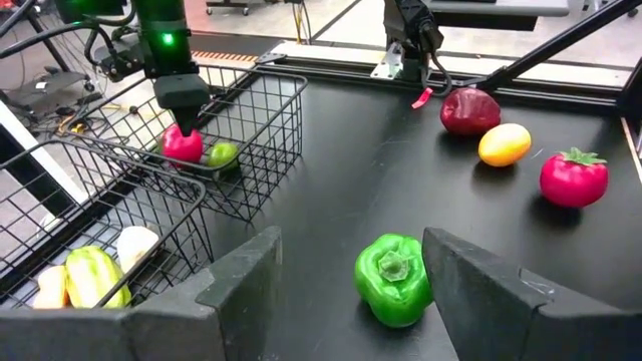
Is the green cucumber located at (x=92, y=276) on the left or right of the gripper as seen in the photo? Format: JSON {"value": "left"}
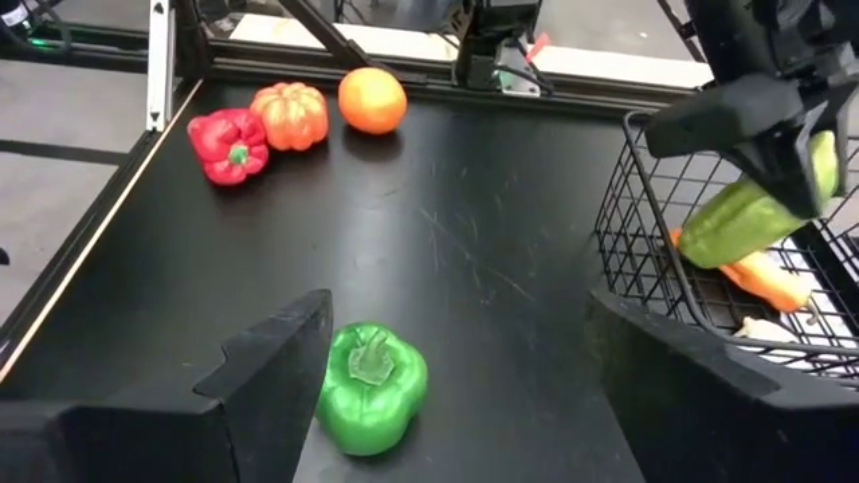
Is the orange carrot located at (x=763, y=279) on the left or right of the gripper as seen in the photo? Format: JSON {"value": "right"}
